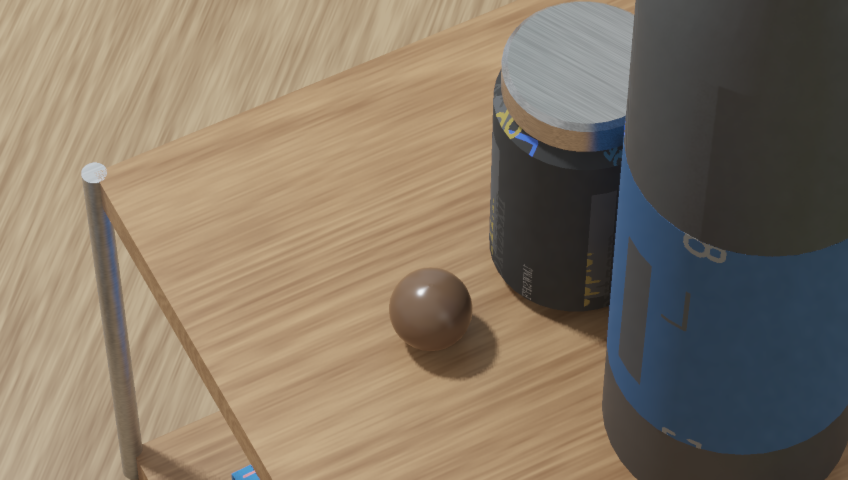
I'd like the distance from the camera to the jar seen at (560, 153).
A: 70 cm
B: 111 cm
B
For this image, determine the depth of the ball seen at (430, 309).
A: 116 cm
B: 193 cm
A
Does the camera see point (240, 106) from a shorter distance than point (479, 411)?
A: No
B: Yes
A
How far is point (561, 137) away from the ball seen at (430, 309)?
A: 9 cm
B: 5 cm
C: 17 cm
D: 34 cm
A
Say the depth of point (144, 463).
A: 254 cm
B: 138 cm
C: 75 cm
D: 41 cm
B
